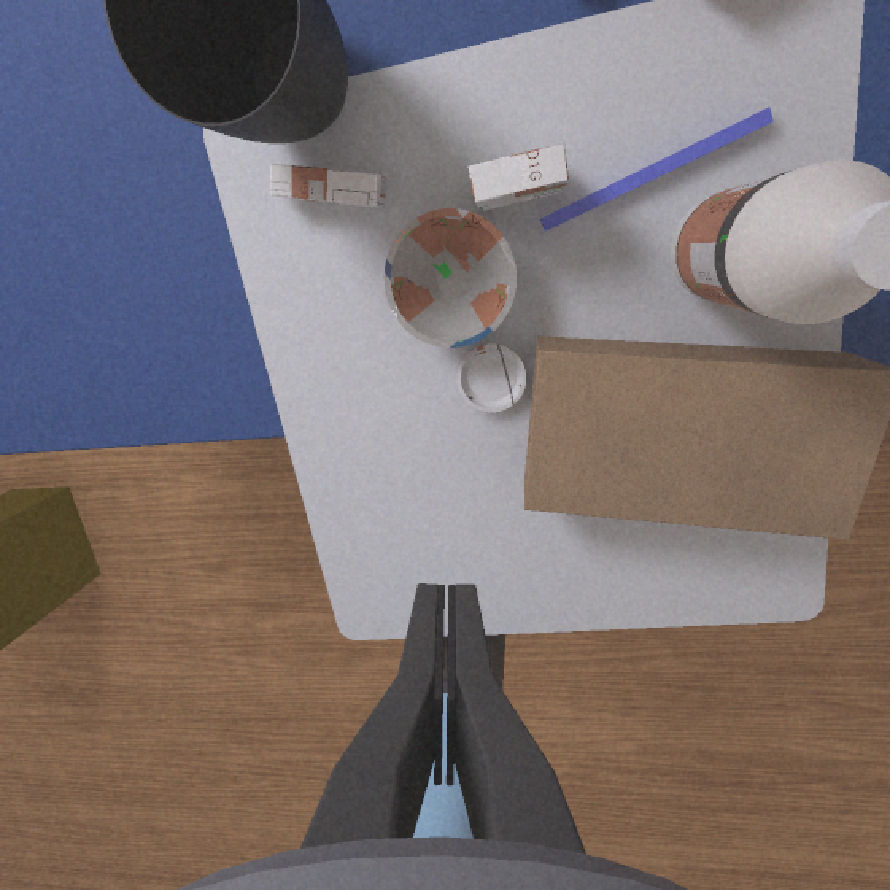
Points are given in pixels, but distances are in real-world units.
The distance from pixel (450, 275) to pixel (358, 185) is 8 cm.
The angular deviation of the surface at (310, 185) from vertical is 90°.
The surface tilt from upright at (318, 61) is 2°.
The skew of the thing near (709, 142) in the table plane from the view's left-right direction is 25°.
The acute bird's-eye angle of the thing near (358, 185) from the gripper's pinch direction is 5°.
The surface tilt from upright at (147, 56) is 1°.
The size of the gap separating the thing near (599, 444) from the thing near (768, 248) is 3 cm.
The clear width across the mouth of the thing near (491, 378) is 5 cm.
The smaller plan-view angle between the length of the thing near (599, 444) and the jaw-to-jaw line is 1°.
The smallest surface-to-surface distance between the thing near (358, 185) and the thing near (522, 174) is 6 cm.
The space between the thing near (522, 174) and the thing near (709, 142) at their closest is 1 cm.
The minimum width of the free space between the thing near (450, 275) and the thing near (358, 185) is 3 cm.
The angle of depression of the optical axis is 68°.
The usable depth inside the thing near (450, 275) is 3 cm.
